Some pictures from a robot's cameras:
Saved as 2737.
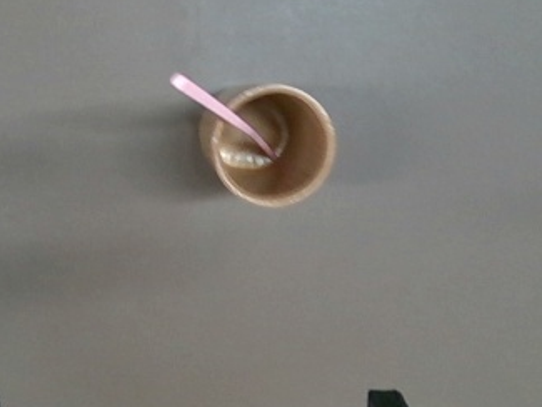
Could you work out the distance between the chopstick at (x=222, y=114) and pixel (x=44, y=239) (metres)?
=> They're about 0.226 m apart.
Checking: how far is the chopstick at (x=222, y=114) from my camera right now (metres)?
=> Maybe 0.396 m.
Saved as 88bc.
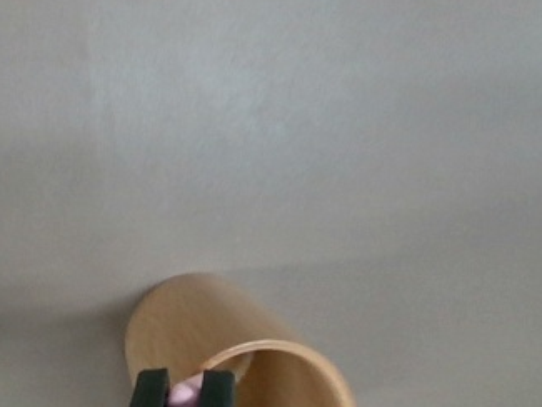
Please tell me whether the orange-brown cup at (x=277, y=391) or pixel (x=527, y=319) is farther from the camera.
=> Pixel (x=527, y=319) is further away.
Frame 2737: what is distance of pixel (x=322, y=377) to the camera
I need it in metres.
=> It's roughly 0.596 m from the lens.
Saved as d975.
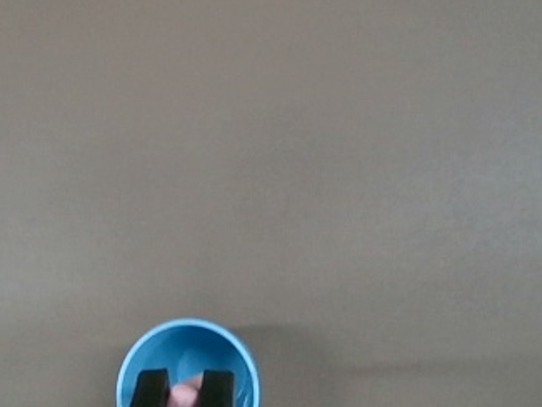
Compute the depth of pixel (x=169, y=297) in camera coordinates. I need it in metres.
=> Looks like 0.462 m.
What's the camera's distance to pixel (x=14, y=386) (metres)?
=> Depth: 0.457 m.
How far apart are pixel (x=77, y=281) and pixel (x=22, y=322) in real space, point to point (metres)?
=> roughly 0.050 m
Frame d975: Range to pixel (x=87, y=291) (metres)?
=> 0.465 m.
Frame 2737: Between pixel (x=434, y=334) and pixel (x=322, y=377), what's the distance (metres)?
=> Best guess: 0.110 m.
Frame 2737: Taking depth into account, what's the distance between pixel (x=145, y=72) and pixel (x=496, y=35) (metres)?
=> 0.299 m
